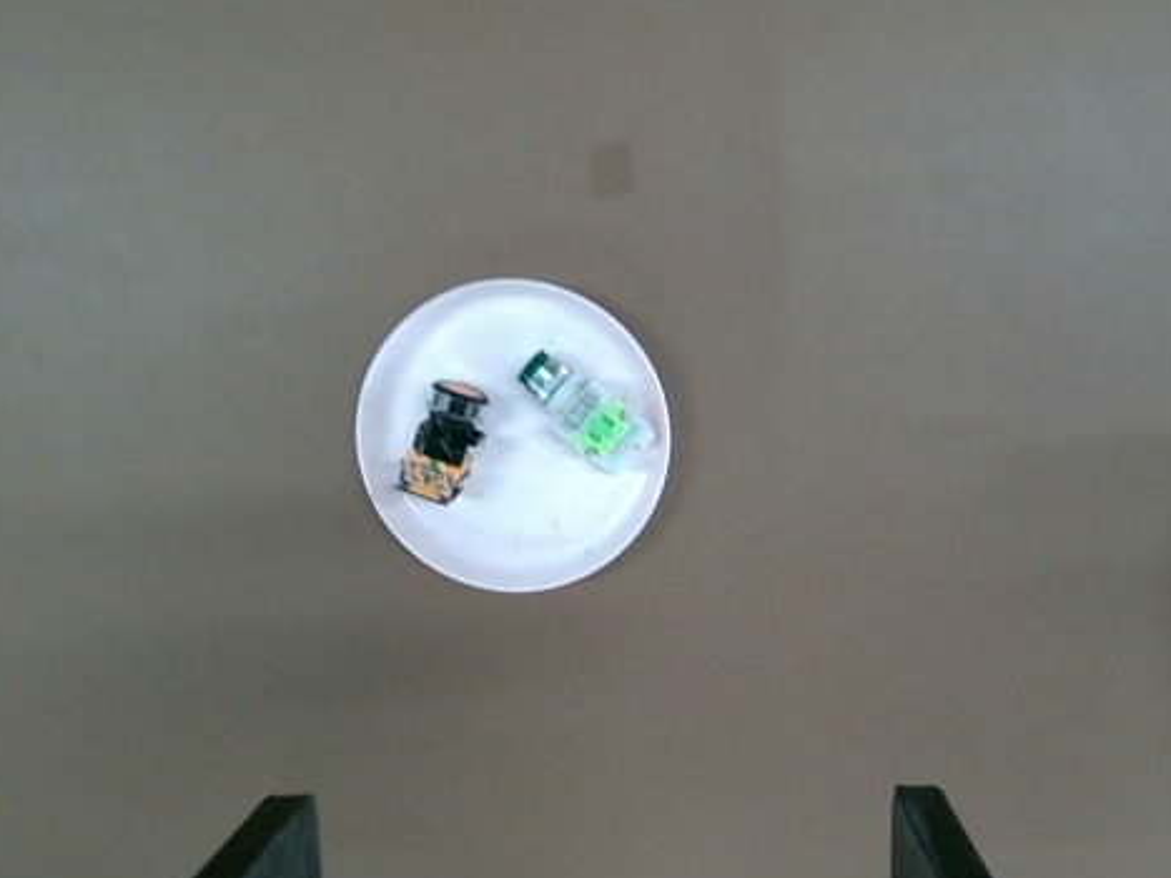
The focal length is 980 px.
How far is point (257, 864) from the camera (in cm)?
12.8
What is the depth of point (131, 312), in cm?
58.0
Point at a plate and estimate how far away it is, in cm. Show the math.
Position in the image: (540, 520)
Endpoints: (357, 435), (668, 435)
Size in pixels = 668 - 357 = 311 px
True size ~ 18.5 cm
Distance from the camera = focal length * true size / size in pixels = 980 * 18.5 / 311 = 58.3 cm
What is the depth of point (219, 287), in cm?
57.8
